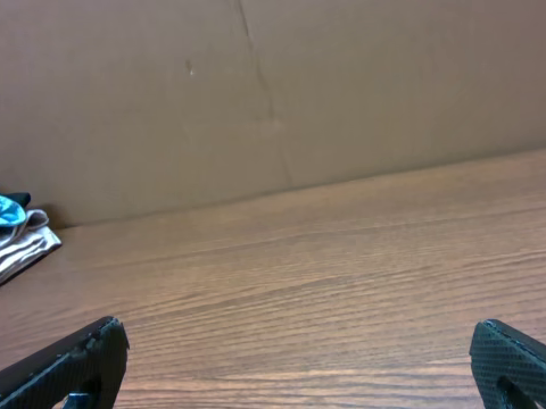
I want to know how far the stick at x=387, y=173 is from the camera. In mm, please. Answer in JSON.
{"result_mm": null}
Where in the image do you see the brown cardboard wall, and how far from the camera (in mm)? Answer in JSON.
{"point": [336, 80], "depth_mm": 543}
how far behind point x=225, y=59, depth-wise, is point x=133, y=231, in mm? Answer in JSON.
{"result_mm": 130}
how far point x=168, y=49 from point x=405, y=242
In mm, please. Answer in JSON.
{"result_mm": 430}
